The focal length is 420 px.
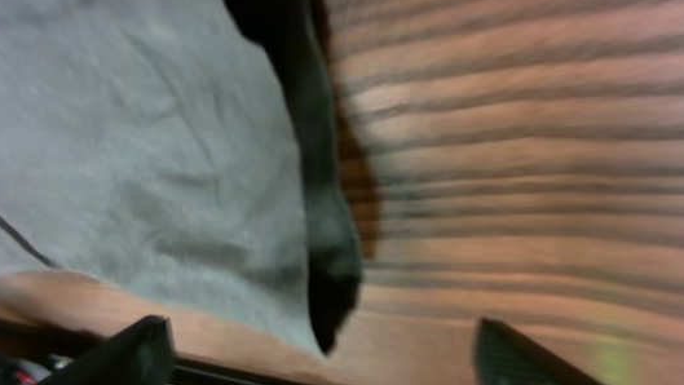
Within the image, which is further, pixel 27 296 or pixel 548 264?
pixel 27 296

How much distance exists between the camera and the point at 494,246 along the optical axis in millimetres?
115

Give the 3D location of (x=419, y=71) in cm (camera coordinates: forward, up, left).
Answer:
(8.6, 2.5, -1.6)

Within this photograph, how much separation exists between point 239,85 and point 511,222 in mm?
75

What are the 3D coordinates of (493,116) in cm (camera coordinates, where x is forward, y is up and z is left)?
(8.8, 1.6, -3.1)

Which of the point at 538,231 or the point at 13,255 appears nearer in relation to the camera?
the point at 538,231

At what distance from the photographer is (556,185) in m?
0.096

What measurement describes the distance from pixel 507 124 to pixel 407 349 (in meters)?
0.113

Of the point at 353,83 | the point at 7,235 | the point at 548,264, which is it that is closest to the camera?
the point at 353,83

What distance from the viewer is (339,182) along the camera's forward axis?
0.114m

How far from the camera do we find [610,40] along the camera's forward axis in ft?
0.236

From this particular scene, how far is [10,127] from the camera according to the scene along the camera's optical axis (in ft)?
0.475

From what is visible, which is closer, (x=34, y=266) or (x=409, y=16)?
(x=409, y=16)

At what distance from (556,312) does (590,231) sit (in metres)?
0.036

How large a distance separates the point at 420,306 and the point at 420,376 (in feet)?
0.183

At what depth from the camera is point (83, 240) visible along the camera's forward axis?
0.185 metres

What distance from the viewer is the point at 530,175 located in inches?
3.77

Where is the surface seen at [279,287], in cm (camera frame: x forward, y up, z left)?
(12.5, -2.8, 1.8)

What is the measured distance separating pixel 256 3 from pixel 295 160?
1.51 inches

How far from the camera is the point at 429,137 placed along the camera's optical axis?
9.7 centimetres

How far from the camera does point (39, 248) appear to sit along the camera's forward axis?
0.203 m

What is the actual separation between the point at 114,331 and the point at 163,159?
22.4cm

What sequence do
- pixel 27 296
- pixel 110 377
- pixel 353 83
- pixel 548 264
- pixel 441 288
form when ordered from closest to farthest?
1. pixel 110 377
2. pixel 353 83
3. pixel 548 264
4. pixel 441 288
5. pixel 27 296
